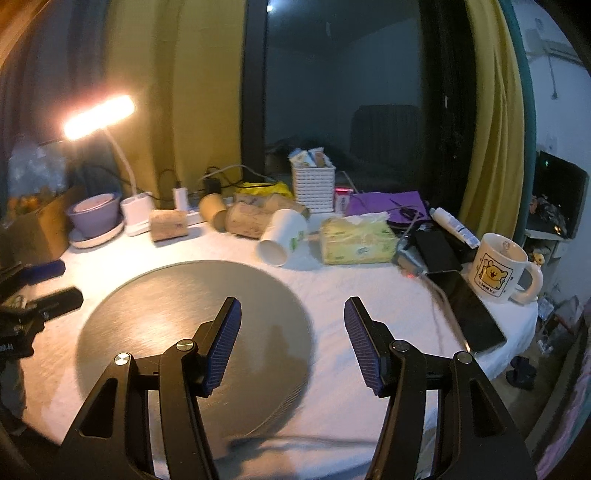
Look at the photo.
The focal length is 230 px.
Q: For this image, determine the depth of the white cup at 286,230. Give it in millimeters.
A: Approximately 360 mm.
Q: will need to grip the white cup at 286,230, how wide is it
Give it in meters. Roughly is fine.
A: 0.06 m wide.
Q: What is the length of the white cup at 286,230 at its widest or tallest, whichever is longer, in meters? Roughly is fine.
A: My estimate is 0.10 m.
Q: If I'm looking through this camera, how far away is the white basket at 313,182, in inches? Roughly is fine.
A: Roughly 21 in from the viewpoint.
